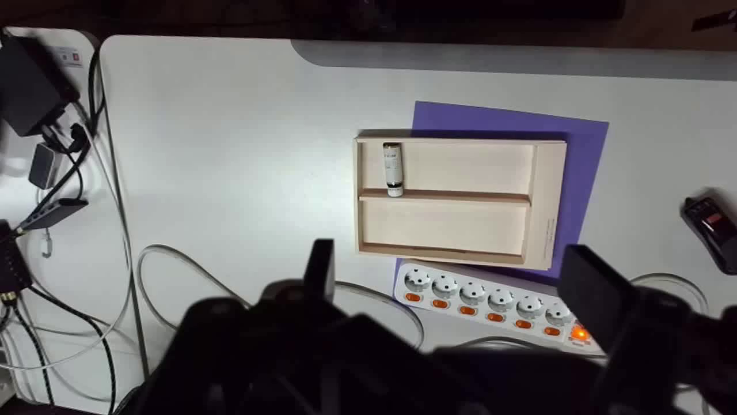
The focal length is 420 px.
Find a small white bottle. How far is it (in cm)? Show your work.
Location: (393, 169)
Edges: (392, 143), (395, 196)
Size in pixels = sqrt((395 - 392)^2 + (196 - 143)^2) = 53 px
Actual size ≈ 8.0 cm
Distance from the camera = focal length * actual size / size in pixels = 420 * 8.0 / 53 = 63.4 cm
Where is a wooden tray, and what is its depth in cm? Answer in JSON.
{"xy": [443, 196], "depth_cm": 62.3}
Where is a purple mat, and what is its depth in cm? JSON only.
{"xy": [584, 168], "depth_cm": 58.5}
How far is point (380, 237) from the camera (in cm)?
66.3
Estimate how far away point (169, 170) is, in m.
0.696
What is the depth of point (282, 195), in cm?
67.5
